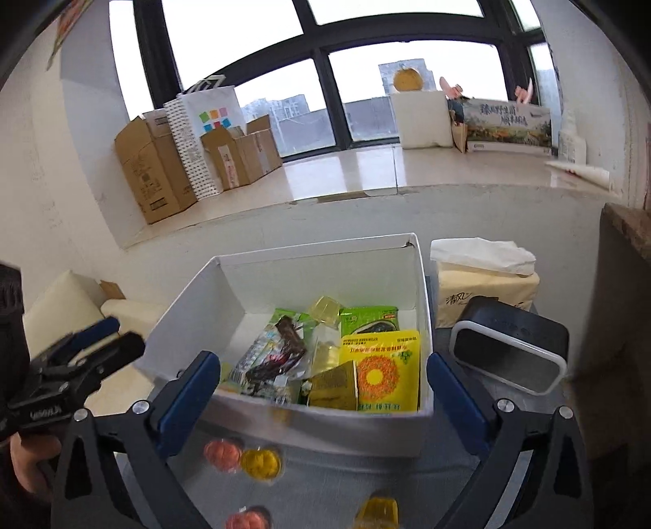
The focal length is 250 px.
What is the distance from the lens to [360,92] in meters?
0.71

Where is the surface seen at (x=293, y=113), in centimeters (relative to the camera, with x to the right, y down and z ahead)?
(-10.8, -65.9, 81.7)

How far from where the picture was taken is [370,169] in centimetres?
50.7

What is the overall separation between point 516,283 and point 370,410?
0.21 meters

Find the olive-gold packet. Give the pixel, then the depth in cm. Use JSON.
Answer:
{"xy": [334, 385], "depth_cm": 23.2}

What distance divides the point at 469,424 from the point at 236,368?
298 millimetres

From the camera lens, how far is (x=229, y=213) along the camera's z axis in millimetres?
503

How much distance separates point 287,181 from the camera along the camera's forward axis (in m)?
0.60

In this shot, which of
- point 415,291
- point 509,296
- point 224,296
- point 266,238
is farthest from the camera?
point 266,238

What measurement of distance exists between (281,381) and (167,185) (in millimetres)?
754

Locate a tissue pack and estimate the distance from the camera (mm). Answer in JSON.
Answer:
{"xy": [484, 285], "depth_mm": 232}

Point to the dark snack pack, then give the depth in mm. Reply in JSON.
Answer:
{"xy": [281, 354], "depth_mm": 284}

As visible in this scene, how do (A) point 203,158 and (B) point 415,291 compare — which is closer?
(B) point 415,291

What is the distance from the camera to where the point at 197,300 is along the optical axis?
315 mm

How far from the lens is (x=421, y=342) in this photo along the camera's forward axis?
226 mm

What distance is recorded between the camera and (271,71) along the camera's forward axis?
2.309ft

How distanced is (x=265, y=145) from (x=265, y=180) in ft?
0.57

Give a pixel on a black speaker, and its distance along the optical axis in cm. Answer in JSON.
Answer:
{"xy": [509, 354], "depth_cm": 18.4}

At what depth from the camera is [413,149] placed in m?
0.62

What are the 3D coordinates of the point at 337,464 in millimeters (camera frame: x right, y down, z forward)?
(16, 177, 195)

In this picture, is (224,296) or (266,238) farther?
(266,238)
